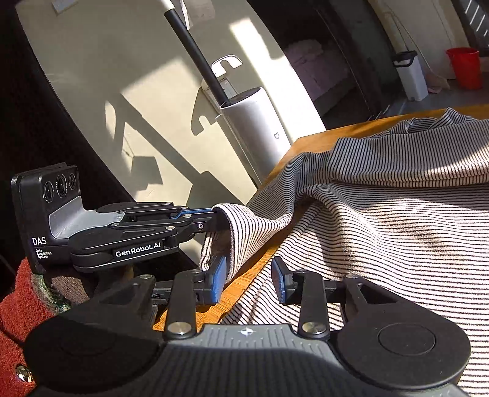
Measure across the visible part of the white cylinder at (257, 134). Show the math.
Actual size ≈ 9.9 cm
Edges: (239, 144), (280, 122)
Apparent size = √((280 - 239)² + (144 - 122)²) = 47 px
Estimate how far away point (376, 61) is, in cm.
145.7
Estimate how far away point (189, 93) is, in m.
0.585
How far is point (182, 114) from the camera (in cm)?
58.7
